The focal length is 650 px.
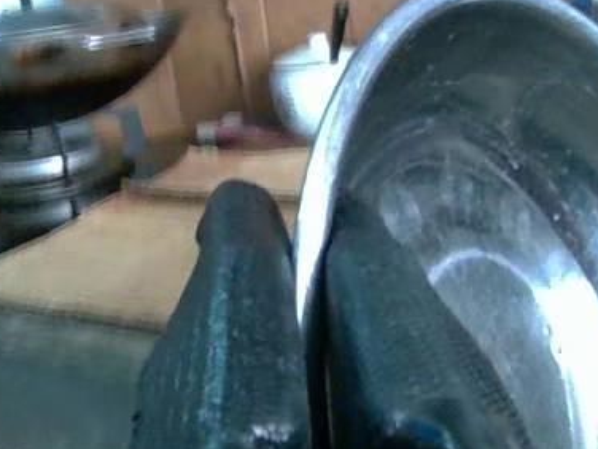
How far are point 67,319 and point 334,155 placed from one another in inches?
11.94

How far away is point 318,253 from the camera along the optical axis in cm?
8.1

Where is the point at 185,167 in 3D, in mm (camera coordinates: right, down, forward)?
(-112, -56, 627)

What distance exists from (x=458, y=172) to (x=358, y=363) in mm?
103

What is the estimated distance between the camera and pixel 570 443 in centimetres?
16.6

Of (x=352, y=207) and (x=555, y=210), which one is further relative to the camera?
(x=555, y=210)

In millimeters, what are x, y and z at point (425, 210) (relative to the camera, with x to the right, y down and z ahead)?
(29, -3, 153)

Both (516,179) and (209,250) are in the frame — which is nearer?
(209,250)

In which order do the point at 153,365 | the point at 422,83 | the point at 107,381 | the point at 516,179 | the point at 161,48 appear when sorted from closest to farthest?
1. the point at 153,365
2. the point at 422,83
3. the point at 516,179
4. the point at 107,381
5. the point at 161,48

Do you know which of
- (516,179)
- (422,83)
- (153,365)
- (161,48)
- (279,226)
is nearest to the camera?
(153,365)

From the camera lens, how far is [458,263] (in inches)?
6.27

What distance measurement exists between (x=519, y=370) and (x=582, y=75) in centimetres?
7.3

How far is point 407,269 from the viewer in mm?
77

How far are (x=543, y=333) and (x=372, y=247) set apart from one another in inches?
4.32

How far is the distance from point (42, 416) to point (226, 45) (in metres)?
0.603

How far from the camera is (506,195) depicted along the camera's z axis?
6.79 inches

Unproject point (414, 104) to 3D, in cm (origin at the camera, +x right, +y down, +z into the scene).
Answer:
(2.4, -2.6, 13.9)

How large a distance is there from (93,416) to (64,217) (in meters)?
0.281

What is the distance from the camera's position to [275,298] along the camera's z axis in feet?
0.225

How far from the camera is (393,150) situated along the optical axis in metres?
0.140

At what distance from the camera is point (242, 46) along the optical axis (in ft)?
2.715

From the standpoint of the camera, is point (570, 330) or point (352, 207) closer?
point (352, 207)

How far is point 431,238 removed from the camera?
15.4 centimetres
